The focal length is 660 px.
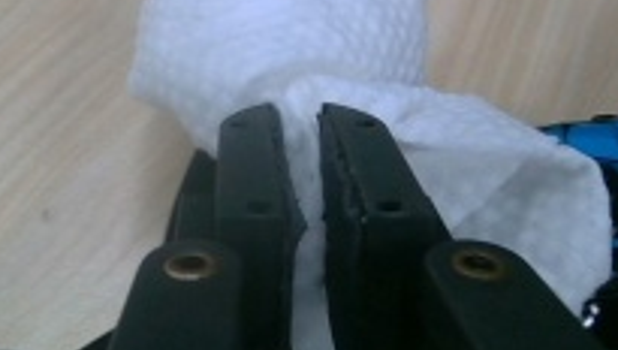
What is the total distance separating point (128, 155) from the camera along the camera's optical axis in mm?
150

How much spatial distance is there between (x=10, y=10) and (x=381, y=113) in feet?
0.380

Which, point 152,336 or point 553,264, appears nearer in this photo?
point 152,336

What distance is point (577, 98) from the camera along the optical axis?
18.8 cm

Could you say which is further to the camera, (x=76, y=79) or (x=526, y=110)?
(x=526, y=110)

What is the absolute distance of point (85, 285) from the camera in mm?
135

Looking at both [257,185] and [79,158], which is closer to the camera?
[257,185]

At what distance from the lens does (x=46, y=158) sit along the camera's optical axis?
0.145m

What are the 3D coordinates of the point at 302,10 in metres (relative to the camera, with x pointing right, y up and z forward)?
(-0.001, 0.026, 0.102)

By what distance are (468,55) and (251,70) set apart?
0.106m

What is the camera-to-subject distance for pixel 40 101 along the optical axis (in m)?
0.151

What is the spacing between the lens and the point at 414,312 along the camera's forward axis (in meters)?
0.072

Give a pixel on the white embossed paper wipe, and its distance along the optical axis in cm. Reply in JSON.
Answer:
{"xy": [281, 10], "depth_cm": 10.2}

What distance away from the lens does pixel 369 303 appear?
0.072 meters

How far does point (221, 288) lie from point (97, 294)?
86 mm

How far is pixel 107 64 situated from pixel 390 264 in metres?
0.114

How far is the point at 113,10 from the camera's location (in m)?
0.168

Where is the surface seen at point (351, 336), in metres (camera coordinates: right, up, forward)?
(0.004, -0.018, 0.074)
